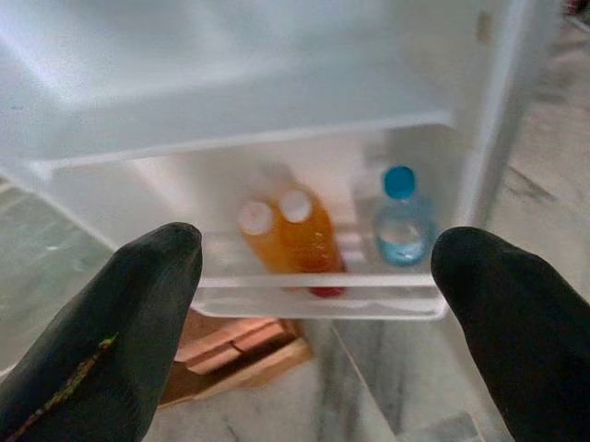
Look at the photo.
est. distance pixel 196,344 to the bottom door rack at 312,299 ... 0.290 meters.
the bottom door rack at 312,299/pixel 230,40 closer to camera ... Pixel 230,40.
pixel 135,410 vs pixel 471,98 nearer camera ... Pixel 135,410.
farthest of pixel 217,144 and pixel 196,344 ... Pixel 196,344.
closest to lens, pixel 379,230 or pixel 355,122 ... Pixel 355,122.
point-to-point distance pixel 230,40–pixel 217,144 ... 0.070 meters.
